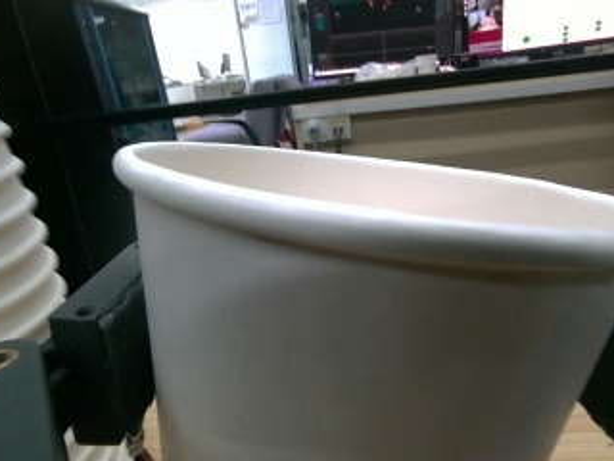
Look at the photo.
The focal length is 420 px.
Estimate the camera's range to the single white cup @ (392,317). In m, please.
Roughly 0.046 m.
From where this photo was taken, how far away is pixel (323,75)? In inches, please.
68.7 in, roughly.
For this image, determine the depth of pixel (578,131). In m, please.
Approximately 1.414 m.
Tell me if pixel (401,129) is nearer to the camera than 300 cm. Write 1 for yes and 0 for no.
1
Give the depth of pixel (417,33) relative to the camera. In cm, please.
170.6 cm from the camera.
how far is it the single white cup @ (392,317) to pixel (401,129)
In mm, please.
I get 1506 mm.
